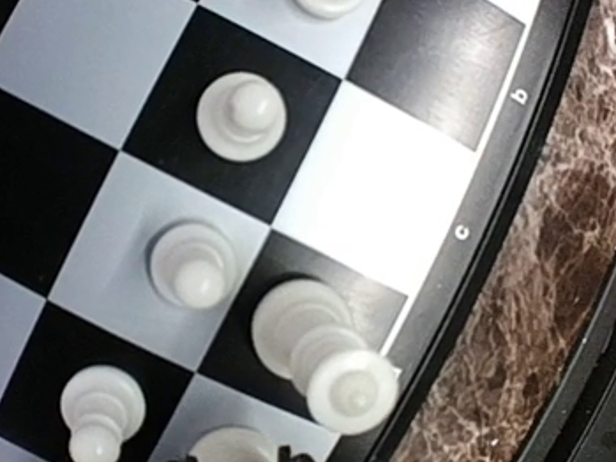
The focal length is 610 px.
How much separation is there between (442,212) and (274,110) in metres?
0.05

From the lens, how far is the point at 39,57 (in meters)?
0.10

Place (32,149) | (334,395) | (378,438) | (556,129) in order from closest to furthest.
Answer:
1. (334,395)
2. (32,149)
3. (378,438)
4. (556,129)

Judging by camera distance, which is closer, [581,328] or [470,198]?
[470,198]

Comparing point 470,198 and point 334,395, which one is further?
point 470,198

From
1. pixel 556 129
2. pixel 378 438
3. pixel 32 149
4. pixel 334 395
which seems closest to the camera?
pixel 334 395

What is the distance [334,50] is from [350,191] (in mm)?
27

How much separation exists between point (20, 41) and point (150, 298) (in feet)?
0.18

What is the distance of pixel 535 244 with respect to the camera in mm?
144

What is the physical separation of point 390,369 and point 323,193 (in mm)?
44

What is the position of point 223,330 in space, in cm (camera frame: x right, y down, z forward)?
(-1.6, 1.9, 11.3)

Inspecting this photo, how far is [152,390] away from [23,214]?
0.136 ft

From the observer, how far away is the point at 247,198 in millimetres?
112

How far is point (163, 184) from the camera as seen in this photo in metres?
0.11

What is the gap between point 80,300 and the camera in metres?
0.11

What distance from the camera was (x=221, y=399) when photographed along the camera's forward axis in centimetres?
11.4

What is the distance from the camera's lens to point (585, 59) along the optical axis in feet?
0.47

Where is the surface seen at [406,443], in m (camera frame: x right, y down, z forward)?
(0.025, 0.052, 0.142)

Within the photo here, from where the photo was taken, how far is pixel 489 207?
122mm

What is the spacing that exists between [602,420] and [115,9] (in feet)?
0.53

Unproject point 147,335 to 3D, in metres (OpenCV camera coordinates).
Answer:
(-0.030, 0.020, 0.110)

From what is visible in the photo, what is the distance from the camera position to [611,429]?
0.509 feet
